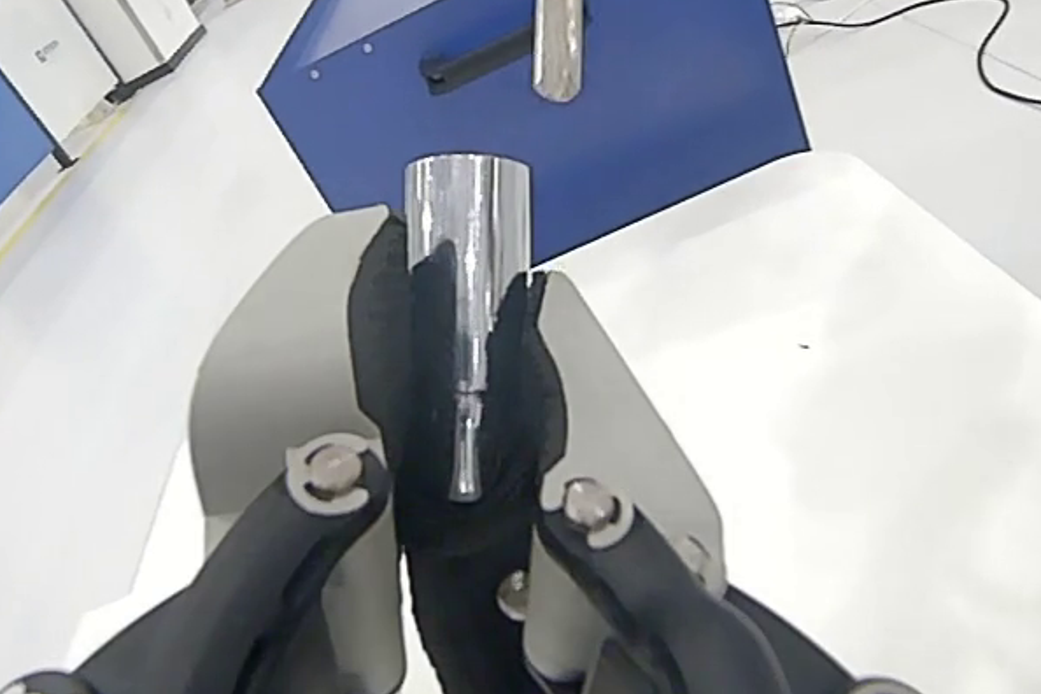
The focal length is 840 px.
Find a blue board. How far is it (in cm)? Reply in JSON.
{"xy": [684, 102], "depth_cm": 69.2}
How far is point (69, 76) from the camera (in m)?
5.806
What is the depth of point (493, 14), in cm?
65.6
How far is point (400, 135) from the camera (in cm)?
70.9
